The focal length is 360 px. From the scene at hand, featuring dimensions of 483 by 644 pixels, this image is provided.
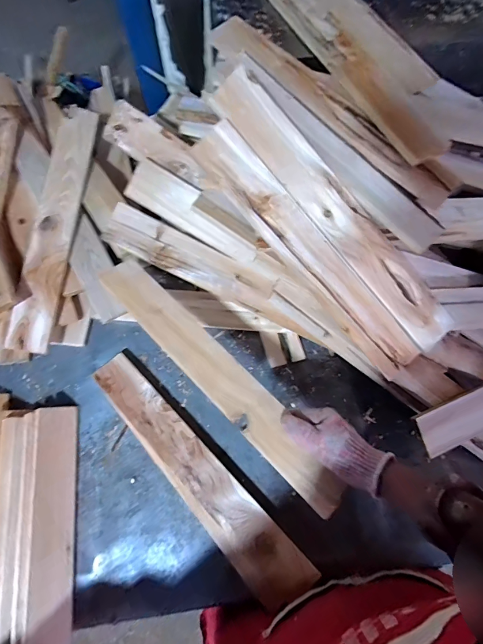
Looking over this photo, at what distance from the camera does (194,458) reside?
61.9cm

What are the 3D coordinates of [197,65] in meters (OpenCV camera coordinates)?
(-0.091, -0.528, 0.741)

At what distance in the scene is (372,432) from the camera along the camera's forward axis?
2.173 feet

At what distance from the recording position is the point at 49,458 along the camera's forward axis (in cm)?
60.3

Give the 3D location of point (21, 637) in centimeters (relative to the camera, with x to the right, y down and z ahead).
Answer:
(-31.2, 44.7, 51.0)

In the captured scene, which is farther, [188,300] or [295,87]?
[188,300]

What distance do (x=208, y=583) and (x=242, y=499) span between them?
0.467 feet

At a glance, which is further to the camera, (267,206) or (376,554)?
(376,554)

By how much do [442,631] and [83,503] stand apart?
1.875 feet

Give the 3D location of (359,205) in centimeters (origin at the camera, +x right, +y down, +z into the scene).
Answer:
(17.3, -17.0, 52.7)

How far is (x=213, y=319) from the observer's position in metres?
0.700

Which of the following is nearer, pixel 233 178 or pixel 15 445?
pixel 233 178

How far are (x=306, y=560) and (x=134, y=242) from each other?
0.588 m

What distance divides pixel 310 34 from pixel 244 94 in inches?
9.15

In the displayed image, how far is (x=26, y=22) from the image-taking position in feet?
5.580

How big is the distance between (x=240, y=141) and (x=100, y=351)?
0.456m

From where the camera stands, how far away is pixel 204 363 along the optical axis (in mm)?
533

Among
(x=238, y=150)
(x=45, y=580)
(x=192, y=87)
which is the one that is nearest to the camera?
(x=238, y=150)

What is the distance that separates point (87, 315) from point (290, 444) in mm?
468

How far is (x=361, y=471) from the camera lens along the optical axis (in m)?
0.429

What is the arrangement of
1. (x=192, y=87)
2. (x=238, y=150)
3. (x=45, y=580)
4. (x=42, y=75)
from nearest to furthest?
1. (x=238, y=150)
2. (x=45, y=580)
3. (x=192, y=87)
4. (x=42, y=75)

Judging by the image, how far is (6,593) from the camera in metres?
0.535

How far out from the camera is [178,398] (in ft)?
2.226
